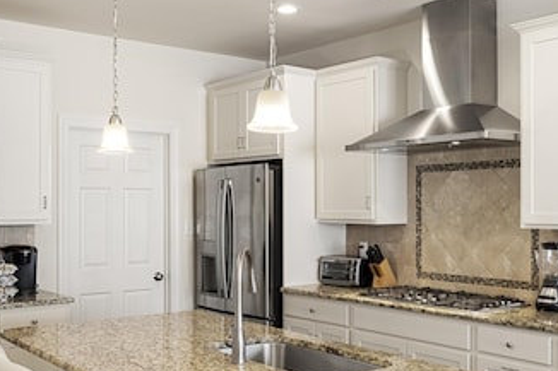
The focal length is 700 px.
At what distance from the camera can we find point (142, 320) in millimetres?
3284

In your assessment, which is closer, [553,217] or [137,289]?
[553,217]

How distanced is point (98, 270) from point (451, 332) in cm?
257

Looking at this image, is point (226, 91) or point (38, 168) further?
point (226, 91)

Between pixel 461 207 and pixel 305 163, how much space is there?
1155 millimetres

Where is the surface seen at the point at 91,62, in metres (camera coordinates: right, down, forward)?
(-1.32, -0.87, 4.96)

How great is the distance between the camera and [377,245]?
16.1ft

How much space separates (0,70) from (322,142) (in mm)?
2132

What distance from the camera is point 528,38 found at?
363 centimetres

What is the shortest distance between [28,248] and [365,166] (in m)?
2.25

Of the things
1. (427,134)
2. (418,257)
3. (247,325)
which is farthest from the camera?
(418,257)

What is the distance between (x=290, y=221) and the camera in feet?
15.8

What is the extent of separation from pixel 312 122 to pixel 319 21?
0.70 metres

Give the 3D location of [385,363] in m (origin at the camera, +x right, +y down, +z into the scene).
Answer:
(0.37, 0.61, 2.37)

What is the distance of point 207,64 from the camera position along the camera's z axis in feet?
18.3

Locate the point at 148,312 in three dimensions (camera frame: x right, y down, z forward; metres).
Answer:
(-0.97, 0.94, 5.15)

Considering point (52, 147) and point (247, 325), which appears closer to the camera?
point (247, 325)

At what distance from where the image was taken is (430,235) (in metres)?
4.54

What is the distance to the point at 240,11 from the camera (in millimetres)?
4404

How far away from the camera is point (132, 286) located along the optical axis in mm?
5106

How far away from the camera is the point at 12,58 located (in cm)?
430

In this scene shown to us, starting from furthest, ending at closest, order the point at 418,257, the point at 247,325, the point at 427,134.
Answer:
1. the point at 418,257
2. the point at 427,134
3. the point at 247,325

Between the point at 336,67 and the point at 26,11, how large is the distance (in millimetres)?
2021
